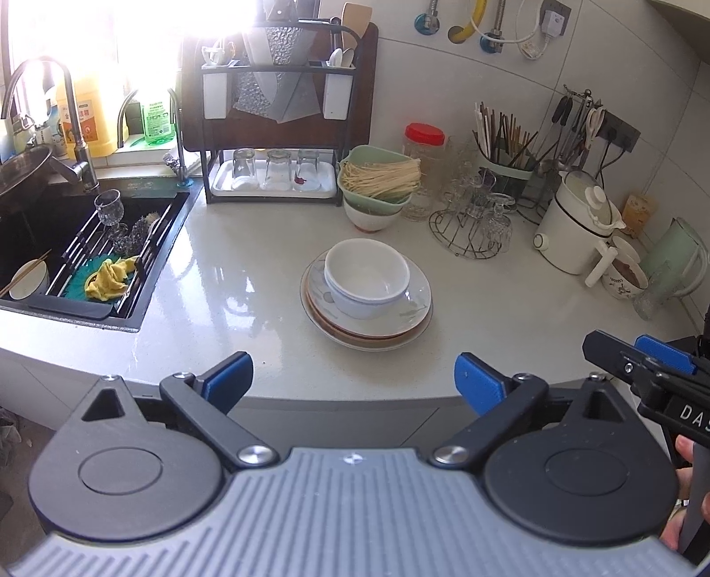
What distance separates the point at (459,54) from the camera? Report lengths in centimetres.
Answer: 62
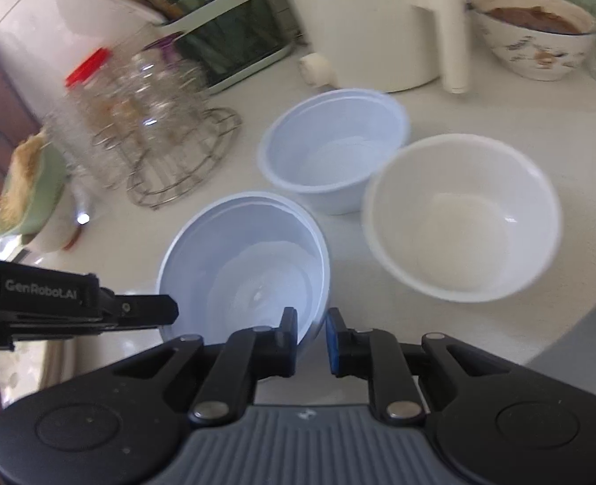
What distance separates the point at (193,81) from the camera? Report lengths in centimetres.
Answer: 36
